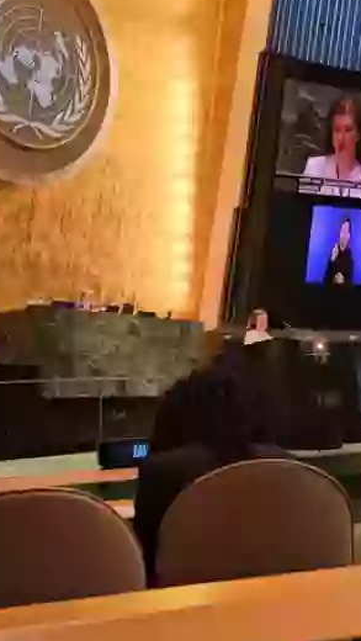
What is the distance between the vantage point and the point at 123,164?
8.06 m

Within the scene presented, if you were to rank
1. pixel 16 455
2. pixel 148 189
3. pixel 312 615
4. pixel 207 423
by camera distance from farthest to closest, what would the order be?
pixel 148 189, pixel 16 455, pixel 207 423, pixel 312 615

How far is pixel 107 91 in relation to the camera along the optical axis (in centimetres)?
787

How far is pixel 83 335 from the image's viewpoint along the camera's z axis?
698cm

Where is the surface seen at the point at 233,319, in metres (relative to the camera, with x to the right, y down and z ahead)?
(0.42, 0.00, 8.50)

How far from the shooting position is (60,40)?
7530 mm

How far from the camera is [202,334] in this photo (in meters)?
8.00

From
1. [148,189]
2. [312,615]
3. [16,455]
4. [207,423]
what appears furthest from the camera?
[148,189]

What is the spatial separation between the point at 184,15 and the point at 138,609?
7463mm

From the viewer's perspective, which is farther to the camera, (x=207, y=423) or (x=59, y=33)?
(x=59, y=33)

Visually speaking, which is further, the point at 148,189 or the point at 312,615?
the point at 148,189

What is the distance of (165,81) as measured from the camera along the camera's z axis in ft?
27.2

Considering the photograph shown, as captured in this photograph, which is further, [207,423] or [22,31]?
[22,31]

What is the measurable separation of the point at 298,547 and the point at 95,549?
428 mm

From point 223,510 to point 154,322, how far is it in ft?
18.4

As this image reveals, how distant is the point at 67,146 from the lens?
7.60 metres

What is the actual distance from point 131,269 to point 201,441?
5849 millimetres

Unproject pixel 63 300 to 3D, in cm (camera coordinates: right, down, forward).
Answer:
(-82, -14, 760)

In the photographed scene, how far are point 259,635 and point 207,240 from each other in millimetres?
7212

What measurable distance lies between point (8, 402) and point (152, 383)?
101 centimetres

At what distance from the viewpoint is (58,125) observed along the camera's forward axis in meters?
7.51

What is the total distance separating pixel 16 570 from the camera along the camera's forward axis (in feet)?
5.40

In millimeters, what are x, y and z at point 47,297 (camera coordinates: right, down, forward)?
(-927, -159, 7518)
